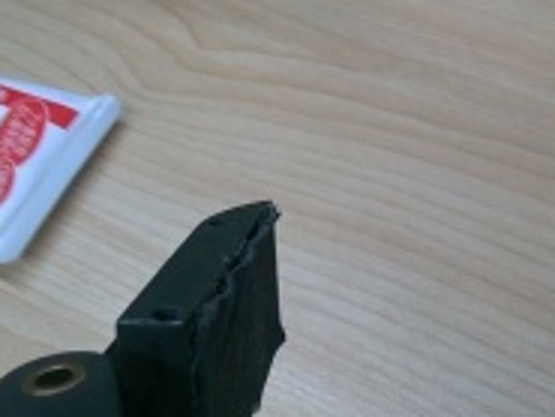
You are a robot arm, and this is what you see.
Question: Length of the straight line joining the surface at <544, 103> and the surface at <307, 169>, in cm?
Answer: 7.7

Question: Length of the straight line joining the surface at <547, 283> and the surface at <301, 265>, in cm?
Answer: 6.5

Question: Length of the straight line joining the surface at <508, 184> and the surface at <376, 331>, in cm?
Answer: 5.8

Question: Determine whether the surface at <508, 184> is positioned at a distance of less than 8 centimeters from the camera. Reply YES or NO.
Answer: NO

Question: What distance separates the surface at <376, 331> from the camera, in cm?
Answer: 16.0

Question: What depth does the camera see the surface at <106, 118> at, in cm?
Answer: 21.6

